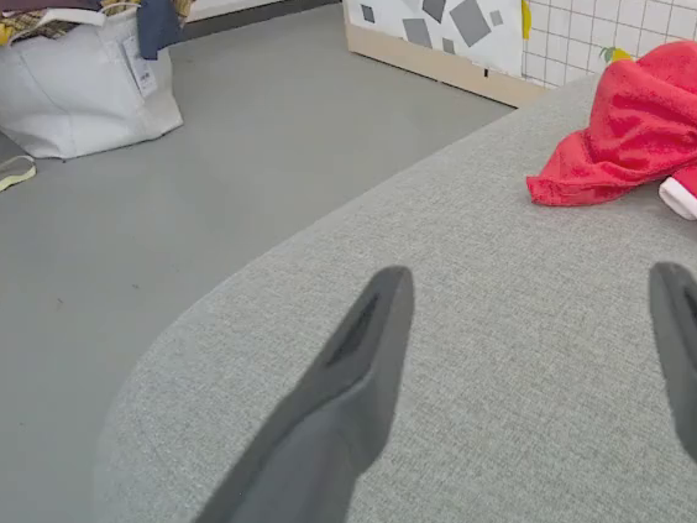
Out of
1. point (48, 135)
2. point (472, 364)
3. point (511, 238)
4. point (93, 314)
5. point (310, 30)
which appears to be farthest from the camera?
point (310, 30)

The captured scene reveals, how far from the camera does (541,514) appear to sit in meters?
0.202

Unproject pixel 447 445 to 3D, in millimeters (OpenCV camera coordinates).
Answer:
(37, 70, 231)

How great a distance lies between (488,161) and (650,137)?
0.116 meters

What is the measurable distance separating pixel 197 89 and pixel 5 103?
0.423m

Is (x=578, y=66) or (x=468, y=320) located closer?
(x=468, y=320)

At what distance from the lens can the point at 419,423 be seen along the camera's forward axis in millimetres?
241

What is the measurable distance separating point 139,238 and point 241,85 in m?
0.604

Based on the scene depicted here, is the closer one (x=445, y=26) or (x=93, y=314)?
(x=93, y=314)

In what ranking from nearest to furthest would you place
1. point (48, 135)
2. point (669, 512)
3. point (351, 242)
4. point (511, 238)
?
point (669, 512) < point (511, 238) < point (351, 242) < point (48, 135)

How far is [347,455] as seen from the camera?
8.3 centimetres

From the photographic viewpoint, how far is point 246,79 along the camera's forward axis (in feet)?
5.072

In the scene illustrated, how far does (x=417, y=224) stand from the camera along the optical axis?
0.350 metres

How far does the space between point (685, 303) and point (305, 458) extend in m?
0.062

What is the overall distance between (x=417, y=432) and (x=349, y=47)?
1.463 metres

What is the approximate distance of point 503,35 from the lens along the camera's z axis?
1173 millimetres

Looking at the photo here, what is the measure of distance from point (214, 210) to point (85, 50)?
361 millimetres

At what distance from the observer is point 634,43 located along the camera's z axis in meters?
0.959

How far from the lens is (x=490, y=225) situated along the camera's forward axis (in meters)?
0.329

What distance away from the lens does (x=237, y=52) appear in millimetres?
1721

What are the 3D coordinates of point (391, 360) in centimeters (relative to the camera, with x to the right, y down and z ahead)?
(0.7, 1.5, 9.5)

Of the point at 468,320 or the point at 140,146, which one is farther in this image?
the point at 140,146

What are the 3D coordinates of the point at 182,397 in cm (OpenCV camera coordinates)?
(-7.4, 6.3, 31.0)
